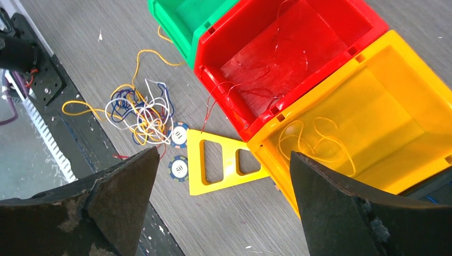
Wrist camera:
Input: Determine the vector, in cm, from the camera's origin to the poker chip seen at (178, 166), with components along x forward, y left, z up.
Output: 35.6, 7.6, -5.8
